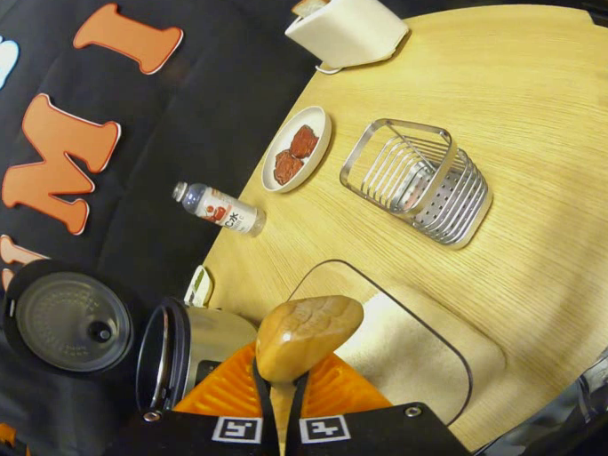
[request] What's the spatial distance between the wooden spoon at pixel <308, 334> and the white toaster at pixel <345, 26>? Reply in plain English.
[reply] Roughly 50.3 centimetres.
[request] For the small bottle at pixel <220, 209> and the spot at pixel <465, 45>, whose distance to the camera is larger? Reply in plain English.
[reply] The more distant is the small bottle at pixel <220, 209>.
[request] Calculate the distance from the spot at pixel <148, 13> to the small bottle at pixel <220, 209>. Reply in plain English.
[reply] Around 64.9 centimetres, point to point.
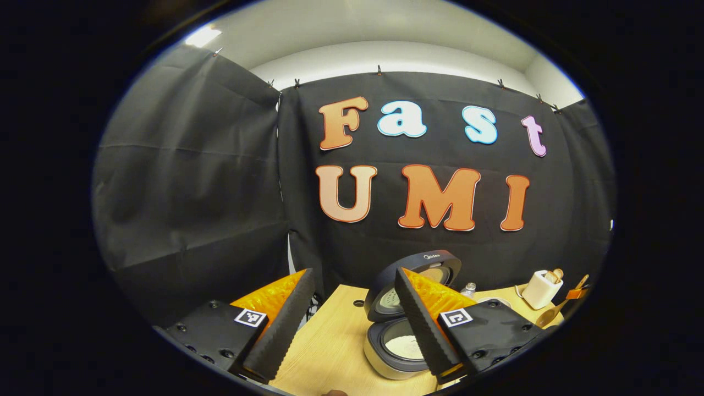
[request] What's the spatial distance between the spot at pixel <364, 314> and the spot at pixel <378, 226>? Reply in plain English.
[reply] Roughly 46.6 centimetres.
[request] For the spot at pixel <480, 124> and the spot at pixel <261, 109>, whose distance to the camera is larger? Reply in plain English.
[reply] The more distant is the spot at pixel <261, 109>.
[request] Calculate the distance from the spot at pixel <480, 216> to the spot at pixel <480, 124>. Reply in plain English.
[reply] Around 50.5 centimetres, point to point.
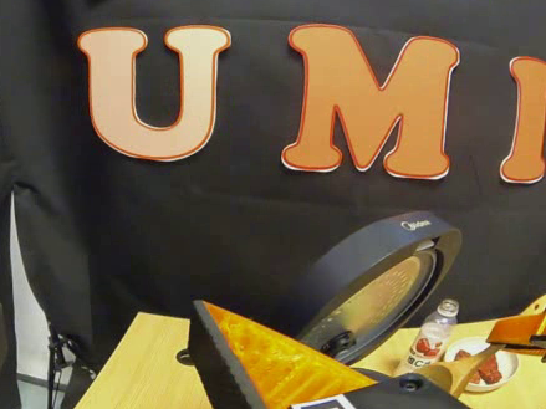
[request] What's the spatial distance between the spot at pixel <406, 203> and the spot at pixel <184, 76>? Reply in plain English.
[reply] Roughly 54.6 centimetres.
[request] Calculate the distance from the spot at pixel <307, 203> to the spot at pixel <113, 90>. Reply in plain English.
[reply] Around 49.0 centimetres, point to point.
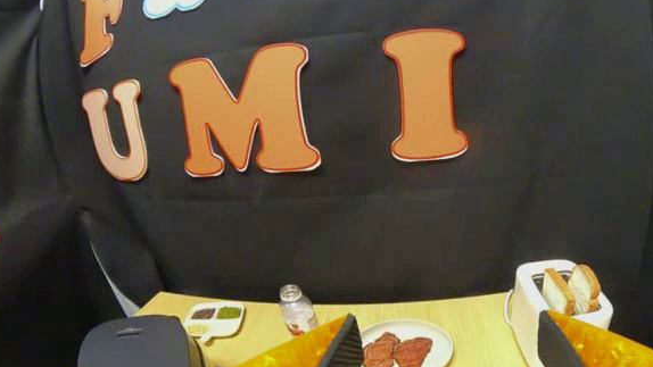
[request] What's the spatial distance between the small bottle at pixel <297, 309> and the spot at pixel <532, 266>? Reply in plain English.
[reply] Roughly 43.3 centimetres.
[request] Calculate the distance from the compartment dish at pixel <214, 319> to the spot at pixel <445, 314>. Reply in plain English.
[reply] Around 56.8 centimetres, point to point.
